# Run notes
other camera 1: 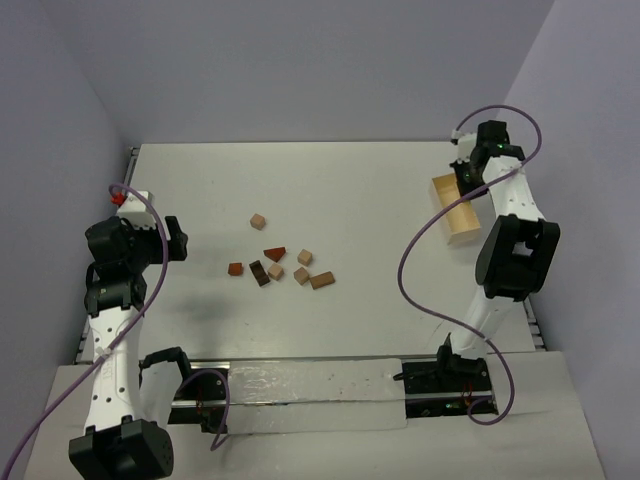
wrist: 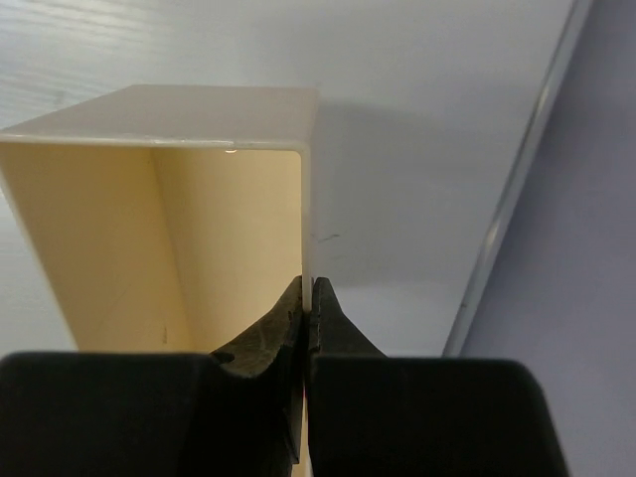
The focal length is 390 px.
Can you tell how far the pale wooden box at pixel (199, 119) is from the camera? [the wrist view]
The depth of the pale wooden box at pixel (199, 119) is 104 mm.
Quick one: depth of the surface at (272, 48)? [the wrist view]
The photo places the surface at (272, 48) at a depth of 221 mm.
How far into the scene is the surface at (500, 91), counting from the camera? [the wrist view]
The range from the camera to the surface at (500, 91) is 249 mm.
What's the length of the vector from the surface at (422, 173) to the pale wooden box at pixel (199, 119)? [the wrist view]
Between the surface at (422, 173) and the pale wooden box at pixel (199, 119), the distance is 189 mm.
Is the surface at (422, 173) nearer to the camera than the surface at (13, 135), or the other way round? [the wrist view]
Between the surface at (422, 173) and the surface at (13, 135), the nearer to the camera turns out to be the surface at (13, 135).
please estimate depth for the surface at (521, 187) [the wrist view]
From the look of it, the surface at (521, 187) is 284 mm from the camera.
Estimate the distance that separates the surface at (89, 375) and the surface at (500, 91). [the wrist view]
Taking depth into account, the surface at (89, 375) and the surface at (500, 91) are 274 mm apart.
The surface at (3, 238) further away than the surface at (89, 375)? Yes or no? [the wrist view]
Yes.
